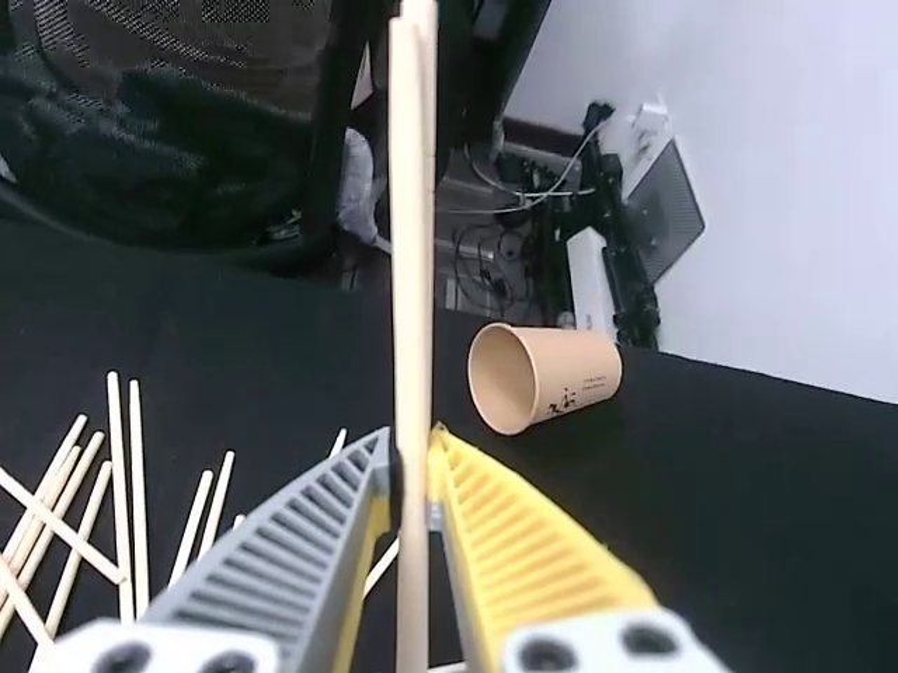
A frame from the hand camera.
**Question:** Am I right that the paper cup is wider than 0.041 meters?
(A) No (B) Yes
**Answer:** B

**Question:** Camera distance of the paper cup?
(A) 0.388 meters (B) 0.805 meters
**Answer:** A

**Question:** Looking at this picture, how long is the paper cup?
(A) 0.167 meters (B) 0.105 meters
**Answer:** B

